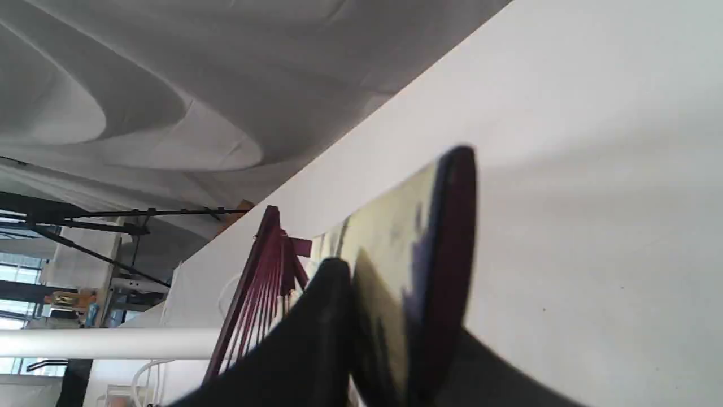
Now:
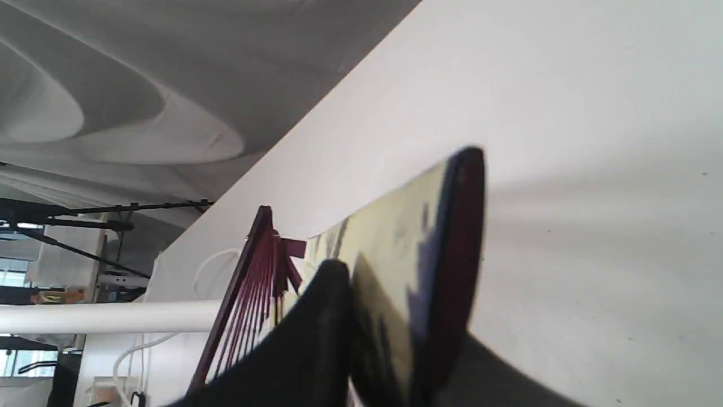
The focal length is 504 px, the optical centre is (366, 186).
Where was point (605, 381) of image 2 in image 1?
out of view
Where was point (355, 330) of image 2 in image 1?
on the gripper
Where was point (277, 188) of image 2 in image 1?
[303, 205]
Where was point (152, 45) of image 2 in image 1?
[179, 54]
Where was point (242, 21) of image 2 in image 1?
[271, 32]
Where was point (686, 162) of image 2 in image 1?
out of view
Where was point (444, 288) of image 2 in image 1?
on the gripper
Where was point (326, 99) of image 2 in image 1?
[359, 118]
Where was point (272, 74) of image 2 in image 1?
[297, 86]
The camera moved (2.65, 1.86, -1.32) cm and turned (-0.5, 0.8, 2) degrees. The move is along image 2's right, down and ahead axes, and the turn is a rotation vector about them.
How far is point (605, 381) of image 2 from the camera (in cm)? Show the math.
Match in image 1: out of view, so can't triangulate
Depth by eye ~ 24.9 cm
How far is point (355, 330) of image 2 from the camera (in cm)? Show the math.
Match in image 1: it moves with the camera, so can't triangulate
Depth by eye ~ 9.9 cm
